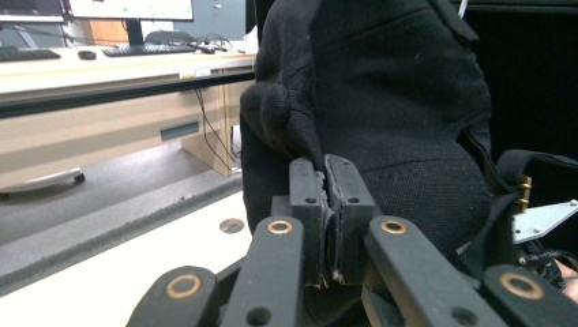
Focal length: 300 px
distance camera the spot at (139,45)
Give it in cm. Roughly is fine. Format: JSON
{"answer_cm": 158}
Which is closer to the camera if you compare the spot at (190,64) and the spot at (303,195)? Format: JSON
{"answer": "spot at (303,195)"}
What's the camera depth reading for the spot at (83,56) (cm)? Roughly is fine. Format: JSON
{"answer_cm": 123}
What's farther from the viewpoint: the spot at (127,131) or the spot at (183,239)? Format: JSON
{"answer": "spot at (127,131)"}
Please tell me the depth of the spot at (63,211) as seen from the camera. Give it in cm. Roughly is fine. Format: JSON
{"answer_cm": 142}
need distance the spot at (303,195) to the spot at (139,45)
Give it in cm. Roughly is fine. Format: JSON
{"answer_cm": 182}
